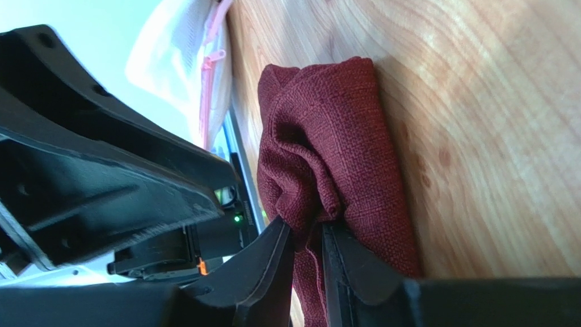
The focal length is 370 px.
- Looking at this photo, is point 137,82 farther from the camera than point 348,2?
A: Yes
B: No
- A
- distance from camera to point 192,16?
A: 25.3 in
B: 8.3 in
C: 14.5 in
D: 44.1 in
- C
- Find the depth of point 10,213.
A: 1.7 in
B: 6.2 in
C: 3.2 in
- B
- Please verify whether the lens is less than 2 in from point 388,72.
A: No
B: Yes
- A
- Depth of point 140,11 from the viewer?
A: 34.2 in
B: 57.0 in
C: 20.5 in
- C
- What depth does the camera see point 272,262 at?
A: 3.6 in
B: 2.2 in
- A
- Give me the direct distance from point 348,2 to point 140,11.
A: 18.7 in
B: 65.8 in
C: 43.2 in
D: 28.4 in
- A
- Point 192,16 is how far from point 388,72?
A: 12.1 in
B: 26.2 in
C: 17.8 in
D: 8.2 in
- A
